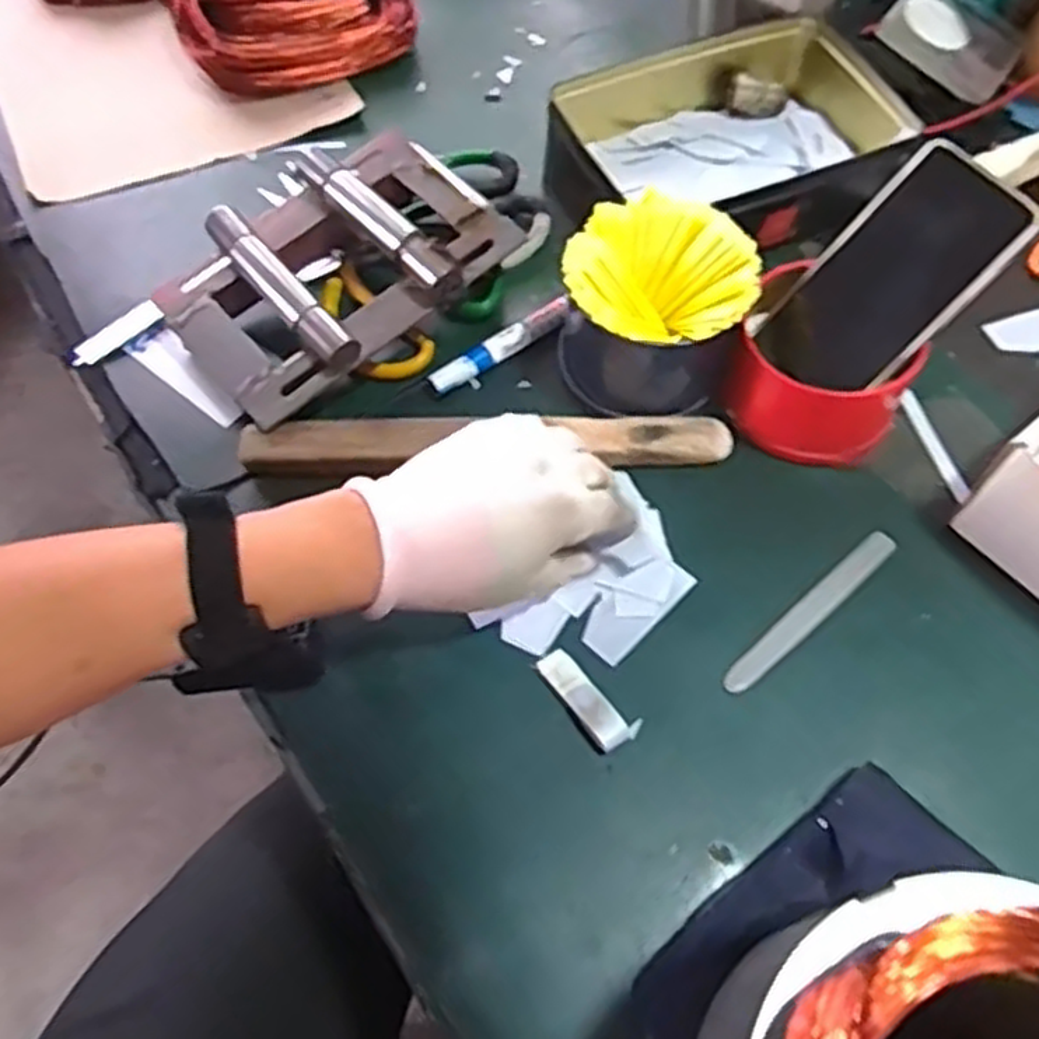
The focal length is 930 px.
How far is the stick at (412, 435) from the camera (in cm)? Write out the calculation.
Edge pixels: (238, 447), (733, 444)
Actual size parallel to the image plane: about 28.8 cm
Size in pixels = sqrt((733 - 238)^2 + (447 - 444)^2) = 495 px
Depth = focal length * actual size / size in pixels = 930 * 28.8 / 495 = 54.1 cm
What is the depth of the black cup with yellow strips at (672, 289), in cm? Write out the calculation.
Edge pixels: (650, 188), (650, 414)
Actual size parallel to the image plane: about 13.2 cm
Size in pixels = 414 - 188 = 226 px
Depth = focal length * actual size / size in pixels = 930 * 13.2 / 226 = 54.3 cm
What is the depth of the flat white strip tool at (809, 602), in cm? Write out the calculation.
Edge pixels: (727, 690), (889, 536)
Actual size parallel to the image plane: about 12.1 cm
Size in pixels = sqrt((889 - 727)^2 + (690 - 536)^2) = 224 px
Depth = focal length * actual size / size in pixels = 930 * 12.1 / 224 = 50.2 cm
